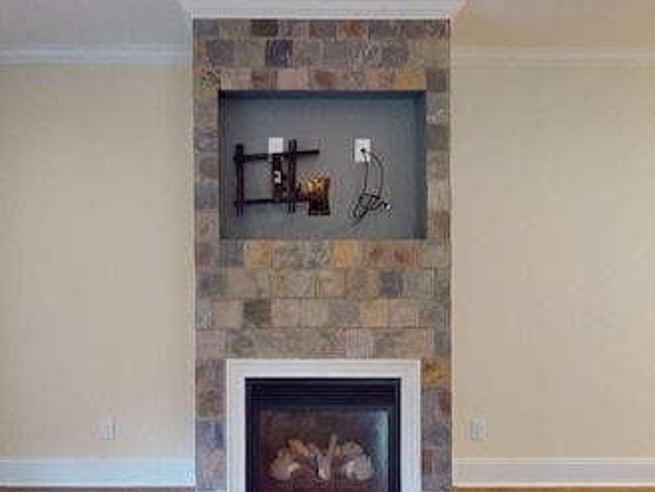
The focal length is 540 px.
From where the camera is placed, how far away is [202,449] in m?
2.69

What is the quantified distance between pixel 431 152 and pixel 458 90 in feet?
2.62

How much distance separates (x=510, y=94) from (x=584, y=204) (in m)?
0.82

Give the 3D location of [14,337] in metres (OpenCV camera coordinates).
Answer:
(-1.96, 0.57, 3.16)

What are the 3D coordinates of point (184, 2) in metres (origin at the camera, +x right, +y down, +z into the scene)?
(-0.74, -1.23, 2.80)

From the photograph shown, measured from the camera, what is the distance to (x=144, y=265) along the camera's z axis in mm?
3258

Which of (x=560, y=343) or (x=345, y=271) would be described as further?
(x=560, y=343)

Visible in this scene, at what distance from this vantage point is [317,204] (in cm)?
302

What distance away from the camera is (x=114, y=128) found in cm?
330

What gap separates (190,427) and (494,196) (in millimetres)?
2381

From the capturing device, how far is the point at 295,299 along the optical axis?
2.80m

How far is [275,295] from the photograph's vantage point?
2.79m

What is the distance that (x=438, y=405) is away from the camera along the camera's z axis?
2.81 meters

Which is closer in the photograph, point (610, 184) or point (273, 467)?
point (273, 467)

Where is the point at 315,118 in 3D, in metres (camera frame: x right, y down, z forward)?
(-0.08, -0.71, 3.13)

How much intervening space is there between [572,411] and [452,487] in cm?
96

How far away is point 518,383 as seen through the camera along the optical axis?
11.2 feet

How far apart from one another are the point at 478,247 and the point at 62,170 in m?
2.63

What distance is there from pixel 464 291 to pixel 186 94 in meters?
2.12

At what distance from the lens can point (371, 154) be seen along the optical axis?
10.3ft

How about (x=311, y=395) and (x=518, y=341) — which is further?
(x=518, y=341)
